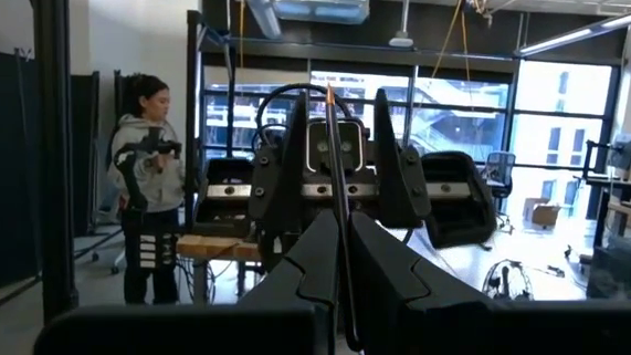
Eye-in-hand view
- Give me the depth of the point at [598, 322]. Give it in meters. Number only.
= 0.035
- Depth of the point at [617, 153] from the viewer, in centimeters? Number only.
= 348.5
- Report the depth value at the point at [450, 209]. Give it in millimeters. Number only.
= 239
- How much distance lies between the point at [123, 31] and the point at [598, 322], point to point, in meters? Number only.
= 4.561
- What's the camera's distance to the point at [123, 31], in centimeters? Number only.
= 377.6
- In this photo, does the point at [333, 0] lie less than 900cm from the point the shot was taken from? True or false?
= True
